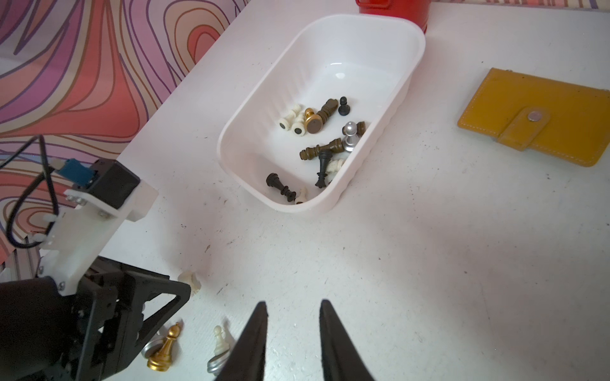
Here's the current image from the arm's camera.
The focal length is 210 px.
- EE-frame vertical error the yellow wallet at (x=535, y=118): up 5.4 centimetres
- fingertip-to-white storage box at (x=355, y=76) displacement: right 8.9 centimetres, then up 8.7 centimetres, then forward 29.5 centimetres
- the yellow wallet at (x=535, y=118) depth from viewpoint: 20.2 centimetres
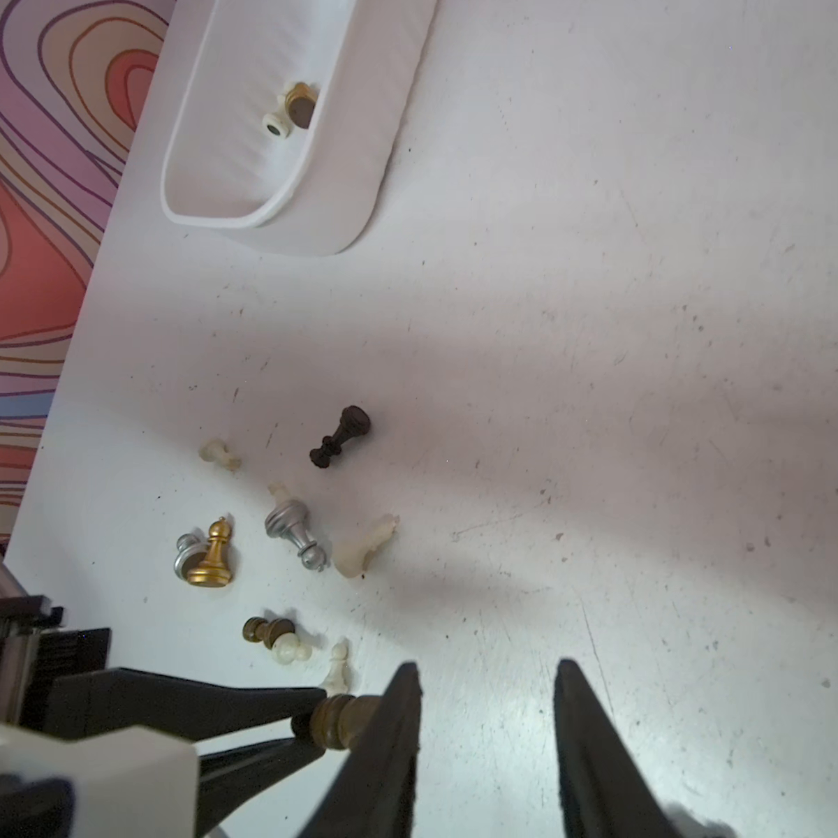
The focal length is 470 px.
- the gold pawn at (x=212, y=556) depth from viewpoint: 31.2 centimetres
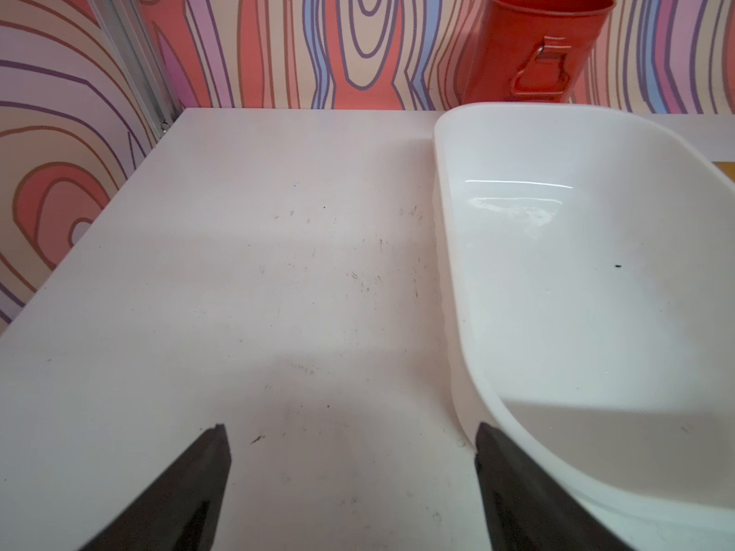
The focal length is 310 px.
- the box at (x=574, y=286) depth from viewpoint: 21.0 centimetres
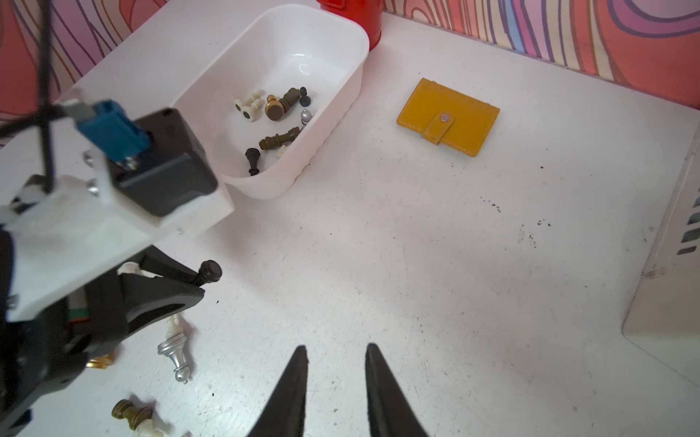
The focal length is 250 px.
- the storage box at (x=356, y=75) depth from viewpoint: 29.7 centimetres
